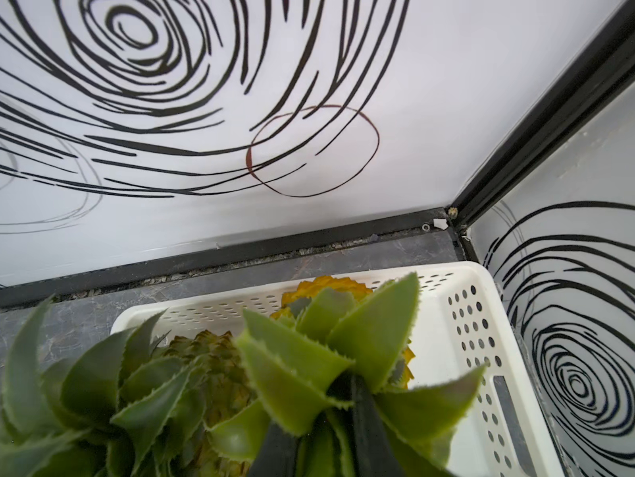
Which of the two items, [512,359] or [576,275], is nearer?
[512,359]

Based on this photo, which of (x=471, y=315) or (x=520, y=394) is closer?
(x=520, y=394)

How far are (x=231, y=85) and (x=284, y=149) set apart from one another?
0.068 metres

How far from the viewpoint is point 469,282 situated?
255mm

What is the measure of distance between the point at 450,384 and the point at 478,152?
0.277m

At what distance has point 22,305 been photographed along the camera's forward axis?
32.8 centimetres

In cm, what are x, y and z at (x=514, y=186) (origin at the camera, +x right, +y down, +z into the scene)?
(22.4, -5.5, 29.5)

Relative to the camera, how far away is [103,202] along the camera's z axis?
0.253 m

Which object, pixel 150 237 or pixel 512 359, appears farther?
pixel 150 237

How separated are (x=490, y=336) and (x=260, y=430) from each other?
0.234 meters

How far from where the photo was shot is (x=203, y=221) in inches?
12.15

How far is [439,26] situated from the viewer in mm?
162

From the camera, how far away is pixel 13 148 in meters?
0.189

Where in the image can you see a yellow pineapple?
(332, 286)

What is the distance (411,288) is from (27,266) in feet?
1.447

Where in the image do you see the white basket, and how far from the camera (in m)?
(466, 313), 0.264 m

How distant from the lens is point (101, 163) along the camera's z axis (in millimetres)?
214

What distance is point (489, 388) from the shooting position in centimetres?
24.2

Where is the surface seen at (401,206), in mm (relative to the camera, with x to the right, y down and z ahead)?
(115, -41, 359)
